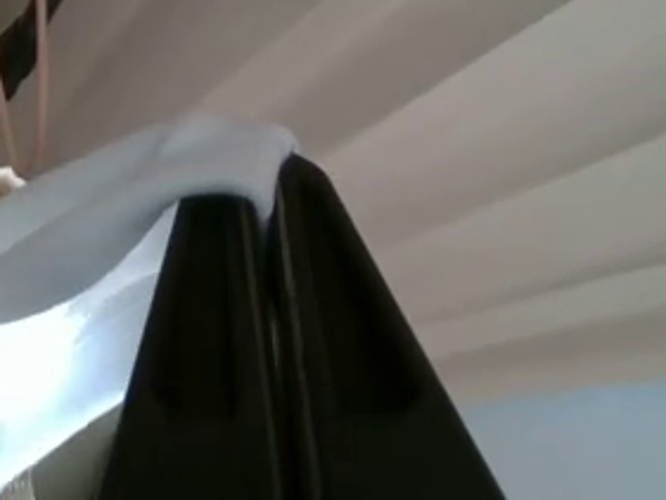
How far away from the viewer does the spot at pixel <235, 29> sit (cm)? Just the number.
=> 79.2
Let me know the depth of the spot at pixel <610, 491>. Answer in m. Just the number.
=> 1.189
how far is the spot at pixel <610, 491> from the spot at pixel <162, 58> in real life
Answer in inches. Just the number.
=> 34.1
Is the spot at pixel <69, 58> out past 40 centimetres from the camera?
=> yes
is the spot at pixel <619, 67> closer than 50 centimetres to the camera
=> no
